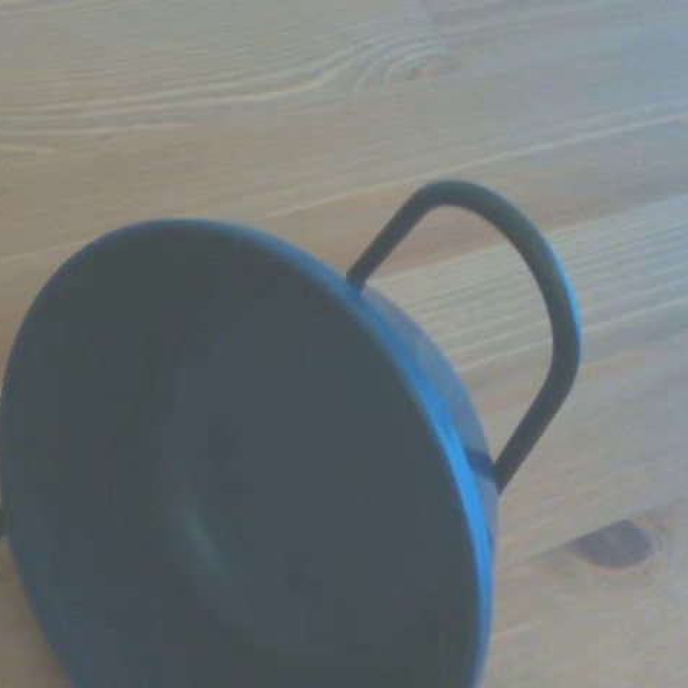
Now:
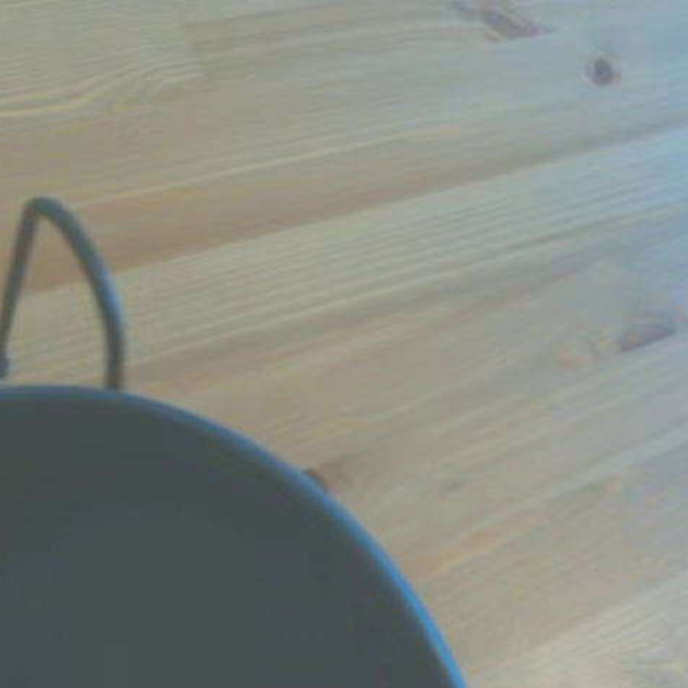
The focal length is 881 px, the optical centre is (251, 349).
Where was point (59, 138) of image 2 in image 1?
[298, 122]
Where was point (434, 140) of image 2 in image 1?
out of view
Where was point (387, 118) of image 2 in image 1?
[651, 99]
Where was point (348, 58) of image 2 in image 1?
[599, 33]
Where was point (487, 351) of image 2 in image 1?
out of view
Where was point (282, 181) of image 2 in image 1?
[546, 170]
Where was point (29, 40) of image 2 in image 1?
[255, 15]
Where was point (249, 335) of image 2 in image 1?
[532, 346]
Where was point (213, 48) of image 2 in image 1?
[451, 22]
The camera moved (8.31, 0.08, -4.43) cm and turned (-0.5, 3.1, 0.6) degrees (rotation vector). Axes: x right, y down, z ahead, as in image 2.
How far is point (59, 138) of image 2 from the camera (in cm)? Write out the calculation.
In image 1: (298, 122)
Lens distortion: small
Without the rotation = (298, 122) rotated by (0.5, -3.1, -0.6) degrees = (248, 114)
Disparity in x = 248 - 59 = 189 px
Pixels from centre = 248 - 251 = -3 px
Depth = (focal length * move right - pixels from centre * move ahead) / disparity = (881 * 8.31 - (-3) * (-4.43)) / 189 = (7321.11 - 13.29) / 189 = 7307.82 / 189 = 38.7 cm
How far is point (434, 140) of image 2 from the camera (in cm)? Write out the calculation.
In image 1: out of view, so can't triangulate
Depth by eye ~ 43.4 cm
